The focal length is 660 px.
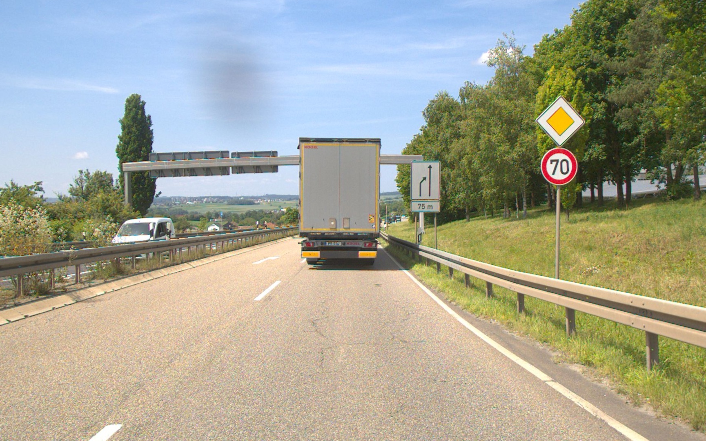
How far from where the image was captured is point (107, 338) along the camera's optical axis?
28.1ft

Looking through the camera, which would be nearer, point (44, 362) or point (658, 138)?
point (44, 362)

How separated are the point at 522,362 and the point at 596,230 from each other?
53.6 ft

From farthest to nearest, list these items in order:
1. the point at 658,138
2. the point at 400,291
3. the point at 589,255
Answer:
the point at 658,138, the point at 589,255, the point at 400,291

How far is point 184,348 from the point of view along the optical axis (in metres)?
7.90

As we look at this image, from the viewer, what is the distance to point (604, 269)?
16.2m

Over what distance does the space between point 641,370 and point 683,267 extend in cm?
867

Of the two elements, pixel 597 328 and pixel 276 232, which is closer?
pixel 597 328

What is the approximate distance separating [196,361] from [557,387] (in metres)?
3.77

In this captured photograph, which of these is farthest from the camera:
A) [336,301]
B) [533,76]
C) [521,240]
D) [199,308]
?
[533,76]

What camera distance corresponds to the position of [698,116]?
68.8 feet

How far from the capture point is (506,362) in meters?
7.25

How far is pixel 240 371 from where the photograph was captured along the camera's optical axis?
674 cm

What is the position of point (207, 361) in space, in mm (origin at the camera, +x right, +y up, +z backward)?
(-1595, -1465, -7216)

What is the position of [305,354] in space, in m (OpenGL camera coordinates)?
(-0.54, -1.46, -7.53)

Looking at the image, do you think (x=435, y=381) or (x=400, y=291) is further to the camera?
(x=400, y=291)

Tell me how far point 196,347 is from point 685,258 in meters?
11.4

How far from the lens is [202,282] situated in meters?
16.5

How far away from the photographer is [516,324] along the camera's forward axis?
373 inches

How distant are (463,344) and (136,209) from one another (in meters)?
56.1

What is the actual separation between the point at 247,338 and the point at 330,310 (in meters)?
2.96

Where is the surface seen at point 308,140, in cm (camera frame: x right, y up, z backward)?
(-135, 232, -2006)

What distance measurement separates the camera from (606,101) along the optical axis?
37.6 m
